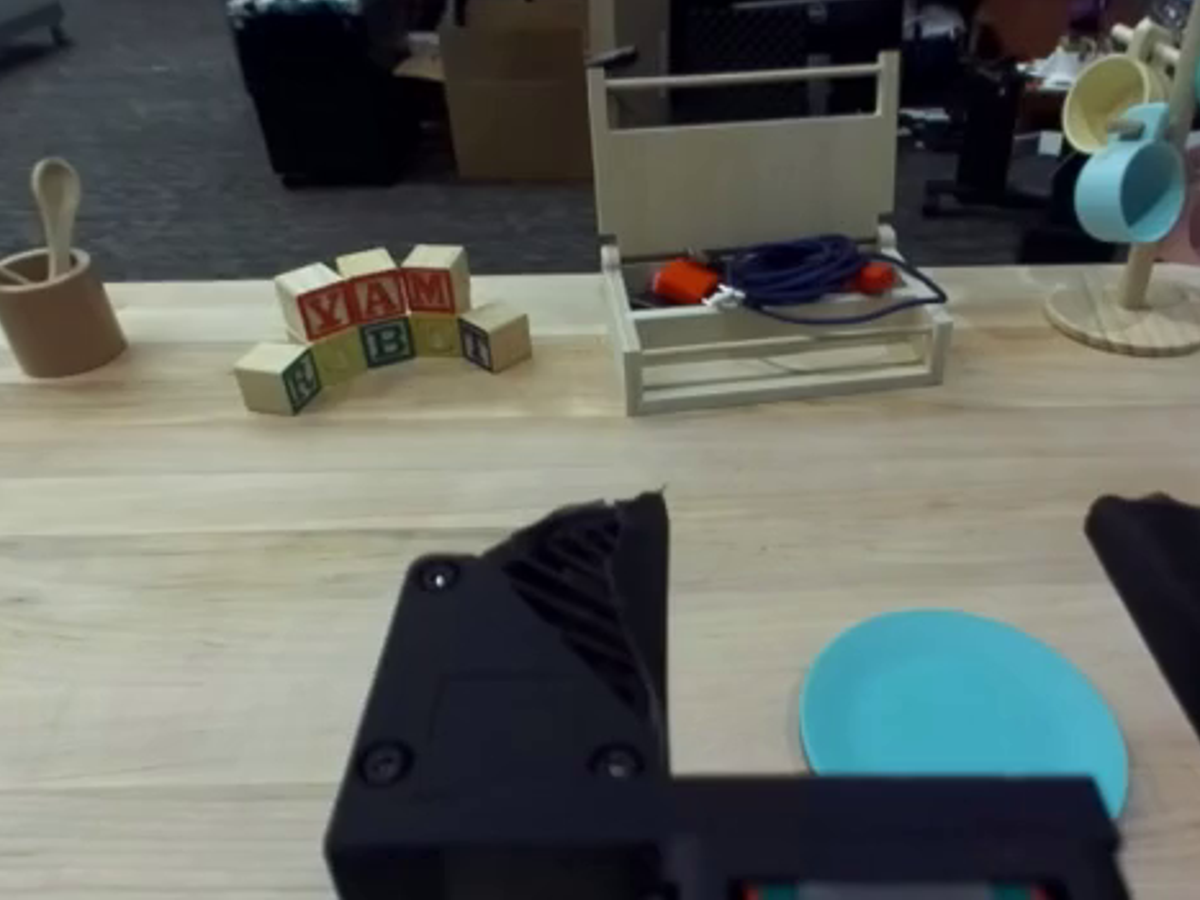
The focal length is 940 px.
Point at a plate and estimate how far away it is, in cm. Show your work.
Position in the image: (941, 695)
Opposite edges: (806, 680), (1116, 724)
Size in pixels = √((1116 − 806)² + (724 − 680)²) = 313 px
Actual size ≈ 11.3 cm
Depth = focal length × actual size ÷ size in pixels = 940 × 11.3 ÷ 313 = 33.9 cm
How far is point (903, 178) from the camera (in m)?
2.856
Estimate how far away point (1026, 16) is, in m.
1.701
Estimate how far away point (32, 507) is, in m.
0.465
